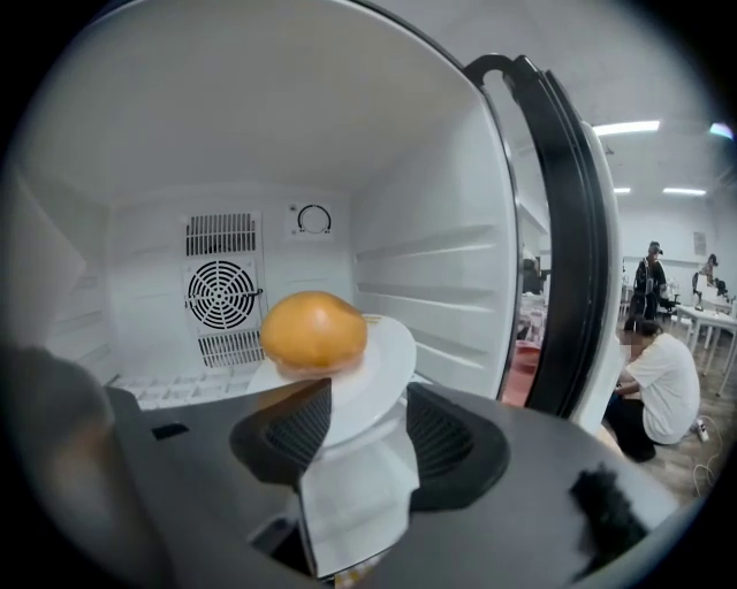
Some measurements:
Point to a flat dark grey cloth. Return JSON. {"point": null}
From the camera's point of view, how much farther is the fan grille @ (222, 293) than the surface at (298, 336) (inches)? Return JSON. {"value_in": 2.4}
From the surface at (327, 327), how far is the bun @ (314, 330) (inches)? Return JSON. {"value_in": 0.3}
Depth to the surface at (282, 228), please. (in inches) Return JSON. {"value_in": 7.8}
